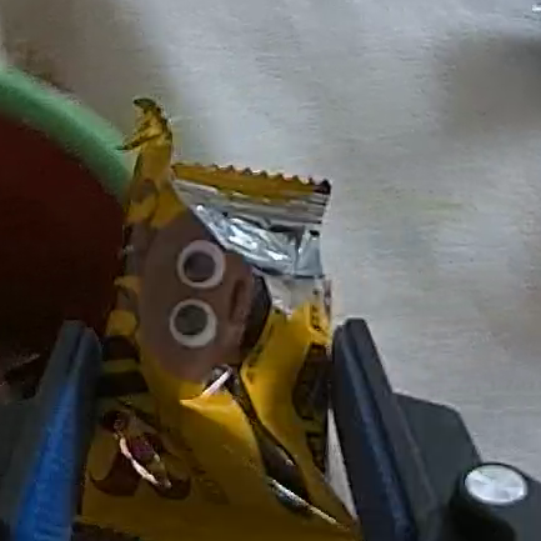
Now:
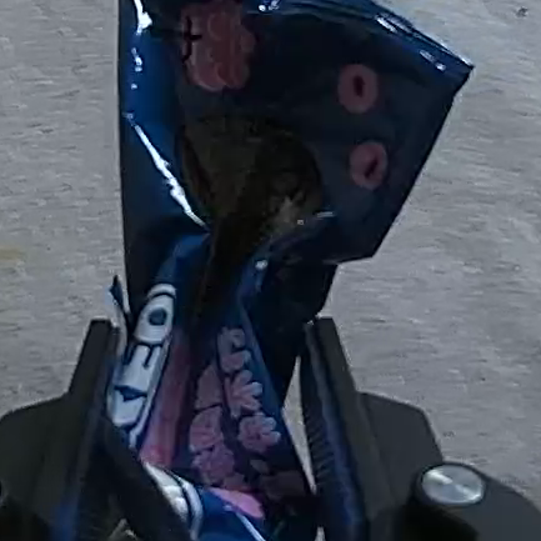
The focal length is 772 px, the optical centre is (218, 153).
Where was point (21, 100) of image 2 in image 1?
[457, 105]
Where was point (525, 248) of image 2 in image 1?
out of view
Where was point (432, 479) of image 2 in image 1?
on the gripper
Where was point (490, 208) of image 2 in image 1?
out of view
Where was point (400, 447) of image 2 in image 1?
on the gripper
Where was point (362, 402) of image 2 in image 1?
on the gripper
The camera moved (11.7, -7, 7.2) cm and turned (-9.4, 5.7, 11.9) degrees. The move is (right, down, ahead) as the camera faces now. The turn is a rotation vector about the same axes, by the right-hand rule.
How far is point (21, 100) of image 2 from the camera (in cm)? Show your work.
Match in image 1: (457, 105)
Lens distortion: too large to triangulate
Depth by eye ≈ 23.4 cm
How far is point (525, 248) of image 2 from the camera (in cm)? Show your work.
Match in image 1: out of view, so can't triangulate
Depth by eye ≈ 22.7 cm
